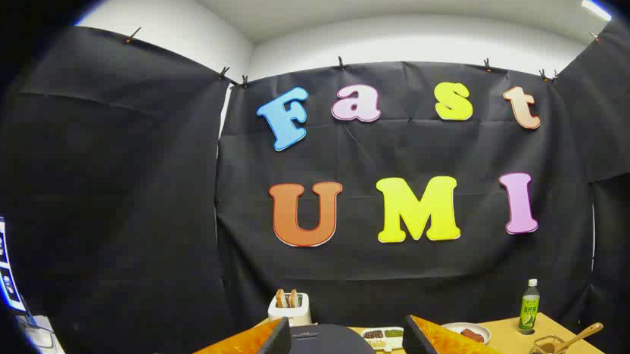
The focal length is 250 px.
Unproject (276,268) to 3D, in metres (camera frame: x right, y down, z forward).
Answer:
(-0.169, 0.413, 0.906)

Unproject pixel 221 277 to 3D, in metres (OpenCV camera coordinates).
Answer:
(-0.446, 0.493, 0.953)

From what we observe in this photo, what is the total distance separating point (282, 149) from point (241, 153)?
0.21 m

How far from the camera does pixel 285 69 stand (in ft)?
4.56

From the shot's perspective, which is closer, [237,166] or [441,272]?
[441,272]

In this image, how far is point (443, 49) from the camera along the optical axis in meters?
1.05

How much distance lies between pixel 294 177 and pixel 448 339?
0.95m

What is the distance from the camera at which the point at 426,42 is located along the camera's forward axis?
1.10 metres

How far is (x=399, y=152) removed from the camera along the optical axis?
3.069 feet

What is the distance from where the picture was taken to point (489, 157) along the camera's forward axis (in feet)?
2.66

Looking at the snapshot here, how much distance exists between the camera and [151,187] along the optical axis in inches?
31.25

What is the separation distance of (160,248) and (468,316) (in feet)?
4.16

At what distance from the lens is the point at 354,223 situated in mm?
896

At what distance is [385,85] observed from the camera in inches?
41.23

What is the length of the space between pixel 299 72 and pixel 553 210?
4.690 ft

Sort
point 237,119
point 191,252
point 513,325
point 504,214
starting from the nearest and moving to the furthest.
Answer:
point 513,325 → point 504,214 → point 191,252 → point 237,119

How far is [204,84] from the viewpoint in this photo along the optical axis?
3.467 feet

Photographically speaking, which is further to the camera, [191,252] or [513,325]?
[191,252]

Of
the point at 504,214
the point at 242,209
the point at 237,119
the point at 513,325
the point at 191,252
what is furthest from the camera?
the point at 237,119

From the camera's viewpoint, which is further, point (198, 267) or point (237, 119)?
point (237, 119)

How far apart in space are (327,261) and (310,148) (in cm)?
53.5

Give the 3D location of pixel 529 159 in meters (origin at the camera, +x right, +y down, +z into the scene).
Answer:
(0.888, -0.133, 0.724)

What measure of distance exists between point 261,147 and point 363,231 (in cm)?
62.1
